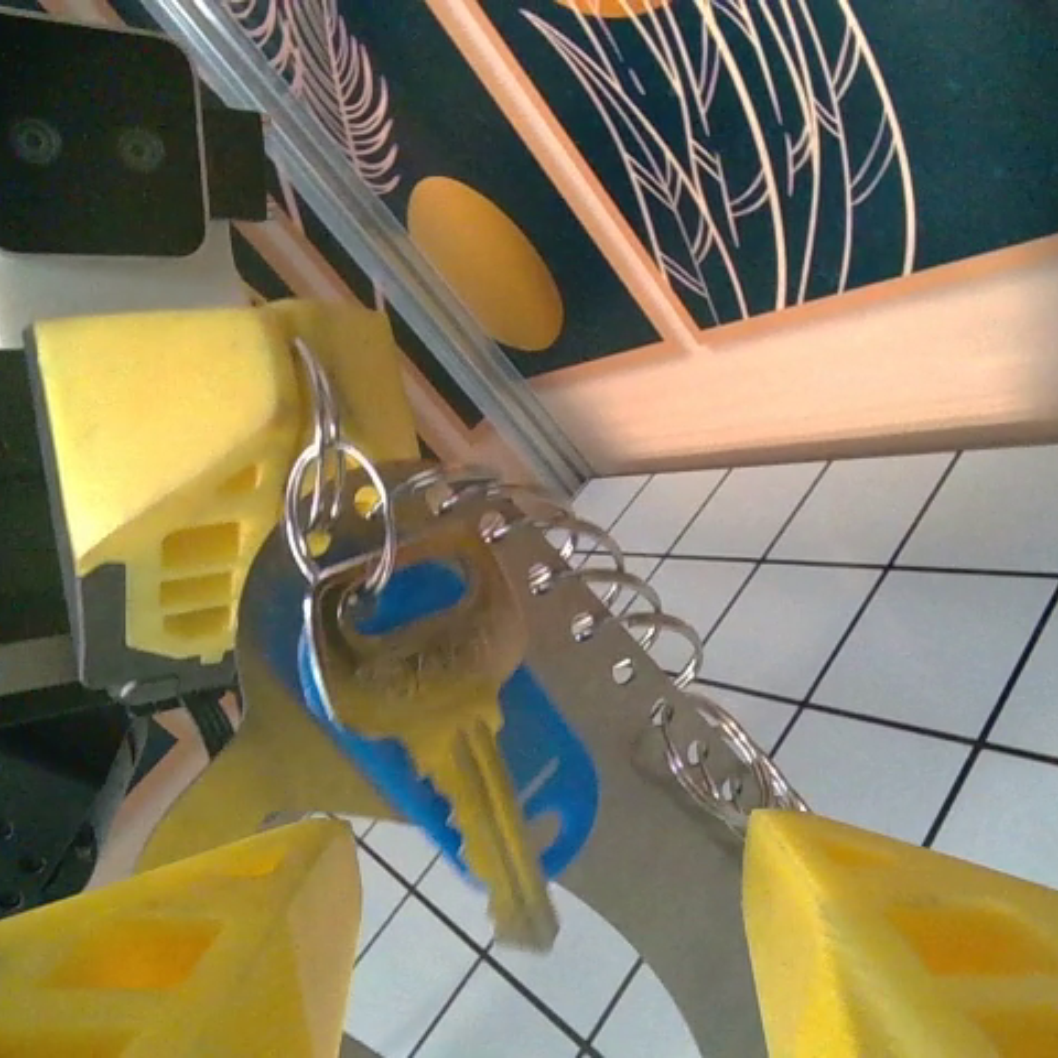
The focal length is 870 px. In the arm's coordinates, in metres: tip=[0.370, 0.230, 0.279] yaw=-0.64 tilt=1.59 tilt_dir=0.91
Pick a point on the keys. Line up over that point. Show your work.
Keys: at (463, 728)
Where the gripper would land: below the picture
Error right in the picture ≈ -0.007 m
Error up in the picture ≈ 0.017 m
Picture right, in the arm's axes = (cos(yaw), sin(yaw)) = (cos(-0.64), sin(-0.64)) = (0.802, -0.597)
Picture up, in the arm's axes = (-sin(yaw), cos(yaw)) = (0.597, 0.802)
Move = error right × picture right + error up × picture up = -0.007 × (0.802, -0.597) + 0.017 × (0.597, 0.802) = (0.005, 0.018) m
New position = tip + move = (0.370, 0.230) + (0.005, 0.018) = (0.375, 0.248) m
Length of the move = √(0.005² + 0.018²) = 0.019 m
Lined up before moving (within 0.02 m)? 0.019 < 0.02, so yes
